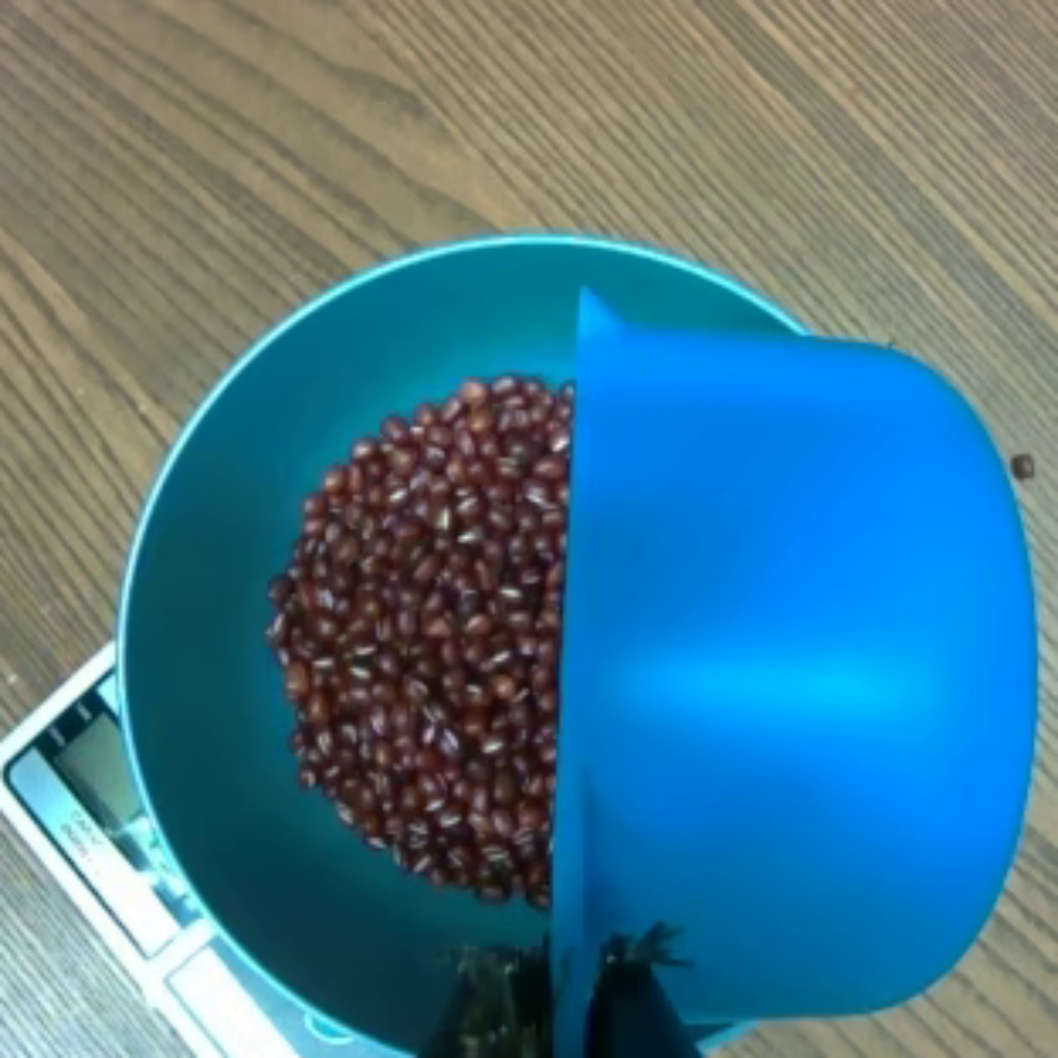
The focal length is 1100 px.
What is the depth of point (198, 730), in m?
0.233
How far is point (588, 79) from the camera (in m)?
0.328
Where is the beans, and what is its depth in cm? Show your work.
Location: (412, 642)
Edges: (404, 866), (426, 405)
Apparent size = √((426 - 404)² + (866 - 405)²) = 462 px
Physical size ≈ 10.9 cm
Depth = focal length × physical size / apparent size = 1100 × 10.9 / 462 = 26.0 cm
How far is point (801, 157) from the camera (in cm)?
32.5
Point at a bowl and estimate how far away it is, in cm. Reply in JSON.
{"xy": [174, 642], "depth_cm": 22.9}
